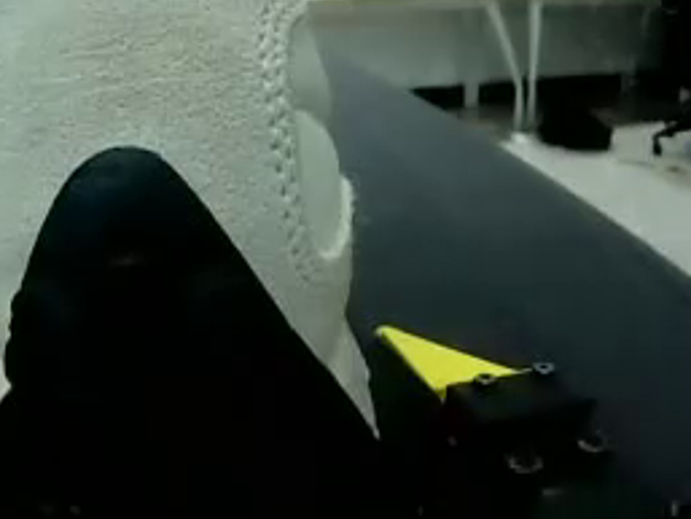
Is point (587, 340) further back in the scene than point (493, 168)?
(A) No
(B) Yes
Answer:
(A) No
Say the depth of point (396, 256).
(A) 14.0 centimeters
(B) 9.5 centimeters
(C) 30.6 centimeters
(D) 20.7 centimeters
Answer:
(D) 20.7 centimeters
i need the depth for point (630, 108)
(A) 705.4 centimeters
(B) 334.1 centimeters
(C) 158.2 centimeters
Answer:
(B) 334.1 centimeters
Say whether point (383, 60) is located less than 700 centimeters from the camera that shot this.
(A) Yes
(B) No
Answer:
(A) Yes
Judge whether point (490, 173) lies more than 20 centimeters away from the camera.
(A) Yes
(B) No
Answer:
(A) Yes
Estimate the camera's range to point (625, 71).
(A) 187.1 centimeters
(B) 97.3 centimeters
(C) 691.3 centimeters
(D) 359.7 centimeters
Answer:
(D) 359.7 centimeters
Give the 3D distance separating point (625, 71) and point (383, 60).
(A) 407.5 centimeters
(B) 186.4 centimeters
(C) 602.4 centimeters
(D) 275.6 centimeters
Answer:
(B) 186.4 centimeters
